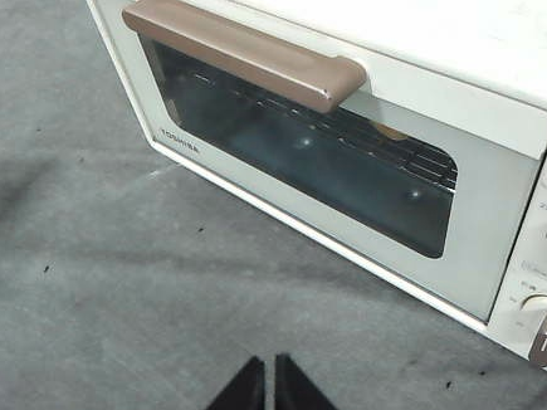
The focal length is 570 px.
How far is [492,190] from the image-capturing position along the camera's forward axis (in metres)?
0.256

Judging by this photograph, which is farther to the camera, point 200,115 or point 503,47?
point 200,115

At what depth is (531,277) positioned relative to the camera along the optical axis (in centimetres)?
27.5

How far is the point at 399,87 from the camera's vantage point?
0.819 feet

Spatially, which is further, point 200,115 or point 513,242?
point 200,115

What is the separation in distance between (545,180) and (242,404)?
0.597ft

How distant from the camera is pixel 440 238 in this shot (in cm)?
30.9

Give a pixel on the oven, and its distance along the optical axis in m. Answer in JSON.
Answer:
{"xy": [459, 52], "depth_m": 0.228}

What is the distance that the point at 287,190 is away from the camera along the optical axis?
1.300 ft

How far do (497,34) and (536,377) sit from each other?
0.220 m

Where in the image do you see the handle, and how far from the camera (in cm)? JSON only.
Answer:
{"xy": [244, 49], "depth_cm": 27.4}

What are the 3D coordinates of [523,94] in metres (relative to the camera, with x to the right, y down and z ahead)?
(0.091, -0.040, 0.212)

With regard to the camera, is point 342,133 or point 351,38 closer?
point 351,38

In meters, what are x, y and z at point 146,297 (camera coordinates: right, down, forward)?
(-0.095, 0.069, 0.419)

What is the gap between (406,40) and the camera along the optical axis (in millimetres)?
238

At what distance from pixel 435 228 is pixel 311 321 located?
123mm

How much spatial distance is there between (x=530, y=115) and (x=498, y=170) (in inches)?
1.39

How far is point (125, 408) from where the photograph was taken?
36.5 cm

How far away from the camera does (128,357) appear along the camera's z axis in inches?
15.29
